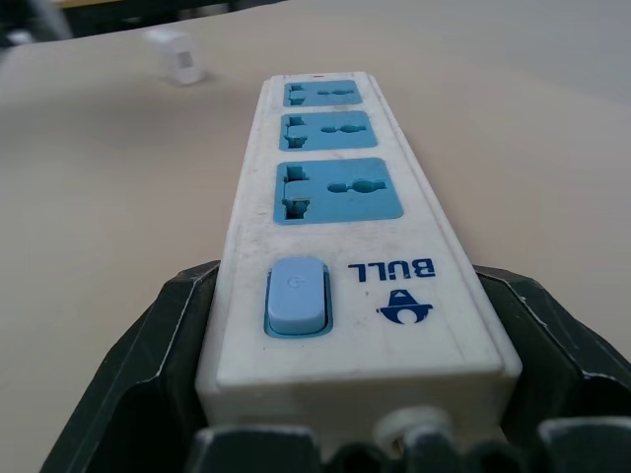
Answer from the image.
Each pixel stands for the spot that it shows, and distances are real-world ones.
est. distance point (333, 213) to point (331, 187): 1.6 cm.
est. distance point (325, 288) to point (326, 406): 2.1 cm.
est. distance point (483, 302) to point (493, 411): 1.9 cm.
